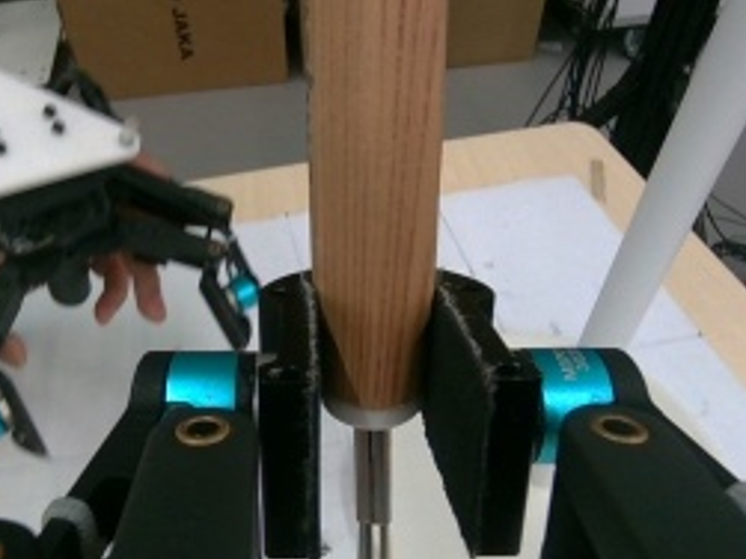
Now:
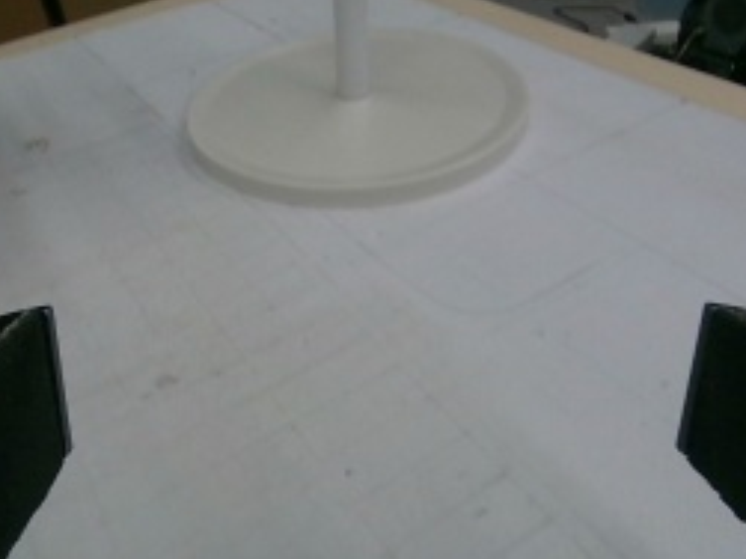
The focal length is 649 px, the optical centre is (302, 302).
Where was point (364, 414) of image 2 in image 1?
out of view
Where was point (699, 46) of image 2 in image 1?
out of view
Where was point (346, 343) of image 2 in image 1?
out of view
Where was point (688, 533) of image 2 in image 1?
out of view
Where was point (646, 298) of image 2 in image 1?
out of view
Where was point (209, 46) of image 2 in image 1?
hidden
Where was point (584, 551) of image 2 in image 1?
out of view
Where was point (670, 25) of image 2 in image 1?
out of view
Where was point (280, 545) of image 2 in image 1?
out of view
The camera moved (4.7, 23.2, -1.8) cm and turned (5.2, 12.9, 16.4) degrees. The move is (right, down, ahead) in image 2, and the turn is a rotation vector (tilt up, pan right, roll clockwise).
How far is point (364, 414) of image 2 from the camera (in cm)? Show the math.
Same point in image 1: out of view, so can't triangulate
Estimated depth: about 23.5 cm
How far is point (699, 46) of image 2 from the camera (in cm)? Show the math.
Same point in image 1: out of view, so can't triangulate
Estimated depth: about 145.2 cm
